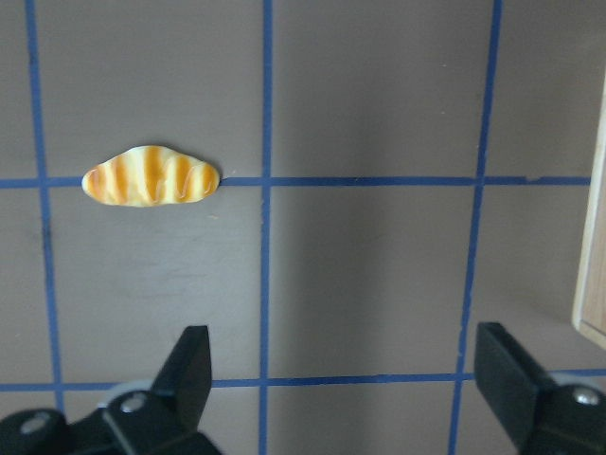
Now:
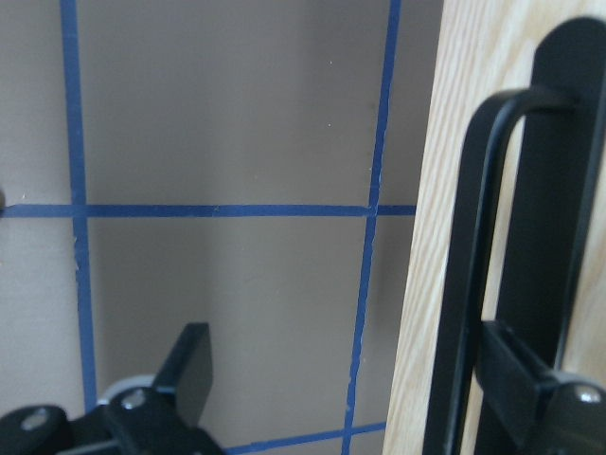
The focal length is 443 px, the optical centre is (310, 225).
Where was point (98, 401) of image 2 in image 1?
[272, 322]
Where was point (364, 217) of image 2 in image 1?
[472, 186]
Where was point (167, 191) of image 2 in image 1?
[322, 168]
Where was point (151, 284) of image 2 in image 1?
[310, 236]
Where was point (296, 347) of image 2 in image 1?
[418, 293]
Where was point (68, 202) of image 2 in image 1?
[260, 175]
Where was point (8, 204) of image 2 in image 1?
[224, 177]
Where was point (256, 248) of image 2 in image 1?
[385, 211]
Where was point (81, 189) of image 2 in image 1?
[268, 166]
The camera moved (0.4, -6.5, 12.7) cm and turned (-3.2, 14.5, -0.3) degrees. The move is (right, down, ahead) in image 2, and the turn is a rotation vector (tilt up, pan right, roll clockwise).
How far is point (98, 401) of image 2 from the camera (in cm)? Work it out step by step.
Same point in image 1: (272, 322)
Lens distortion: small
Without the rotation = (272, 322) rotated by (3.2, -14.5, 0.3) degrees = (155, 300)
Disparity in y = 300 - 401 = -101 px
Pixels from centre = 300 - 225 = 75 px
Depth = (focal length × move down - pixels from centre × move ahead) / disparity = (443 × (-6.5) - 75 × 12.7) / (-101) = (-2879.5 - 952.5) / (-101) = -3832 / (-101) = 37.9 cm
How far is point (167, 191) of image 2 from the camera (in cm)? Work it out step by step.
Same point in image 1: (322, 168)
Lens distortion: small
Without the rotation = (322, 168) rotated by (3.2, -14.5, 0.3) degrees = (208, 140)
Disparity in y = 140 - 191 = -51 px
Pixels from centre = 140 - 225 = -85 px
Depth = (focal length × move down - pixels from centre × move ahead) / disparity = (443 × (-6.5) - (-85) × 12.7) / (-51) = (-2879.5 - (-1079.5)) / (-51) = -1800 / (-51) = 35.3 cm
